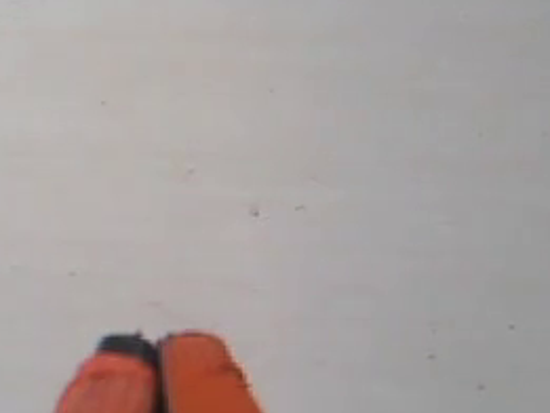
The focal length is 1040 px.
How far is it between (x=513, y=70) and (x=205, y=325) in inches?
9.18

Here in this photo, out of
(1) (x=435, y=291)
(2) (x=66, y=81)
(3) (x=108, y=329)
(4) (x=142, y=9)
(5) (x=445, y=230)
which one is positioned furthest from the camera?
(4) (x=142, y=9)

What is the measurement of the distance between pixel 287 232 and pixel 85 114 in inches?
4.65

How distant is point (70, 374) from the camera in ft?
1.14

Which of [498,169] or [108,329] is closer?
[108,329]

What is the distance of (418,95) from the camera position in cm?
49.6

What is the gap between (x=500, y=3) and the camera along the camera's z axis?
1.890ft

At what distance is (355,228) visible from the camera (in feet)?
1.37

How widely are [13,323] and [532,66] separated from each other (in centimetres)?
29.4

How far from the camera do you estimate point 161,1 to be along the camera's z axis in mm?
555

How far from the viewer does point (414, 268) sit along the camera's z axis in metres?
0.40

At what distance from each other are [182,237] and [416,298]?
91 mm

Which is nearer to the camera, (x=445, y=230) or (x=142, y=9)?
(x=445, y=230)

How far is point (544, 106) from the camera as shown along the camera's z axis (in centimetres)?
49.7

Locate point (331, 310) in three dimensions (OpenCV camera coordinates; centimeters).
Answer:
(2.0, 3.7, 38.1)

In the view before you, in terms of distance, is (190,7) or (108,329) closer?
(108,329)

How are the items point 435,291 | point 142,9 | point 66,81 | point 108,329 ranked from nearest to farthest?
point 108,329
point 435,291
point 66,81
point 142,9

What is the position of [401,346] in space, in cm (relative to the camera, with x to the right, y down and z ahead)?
(4.3, 4.8, 37.0)

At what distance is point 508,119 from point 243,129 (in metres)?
0.12

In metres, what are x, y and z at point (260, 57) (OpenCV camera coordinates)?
(-0.007, -0.074, 0.514)

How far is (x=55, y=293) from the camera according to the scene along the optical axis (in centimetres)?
37.6

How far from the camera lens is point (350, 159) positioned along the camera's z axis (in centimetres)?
45.3

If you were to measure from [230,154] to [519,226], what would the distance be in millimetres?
121
